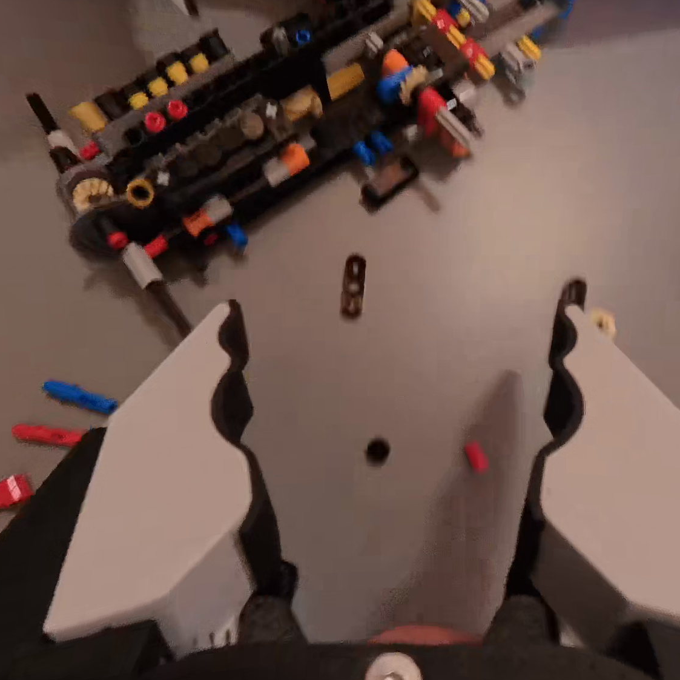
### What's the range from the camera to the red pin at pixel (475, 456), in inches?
6.3 in.

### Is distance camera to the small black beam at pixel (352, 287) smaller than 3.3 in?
No.

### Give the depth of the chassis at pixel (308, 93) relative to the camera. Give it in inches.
7.4 in.

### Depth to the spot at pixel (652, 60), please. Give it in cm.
19.1 cm.

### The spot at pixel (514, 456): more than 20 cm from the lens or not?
No.

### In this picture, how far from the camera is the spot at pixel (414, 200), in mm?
188 mm.

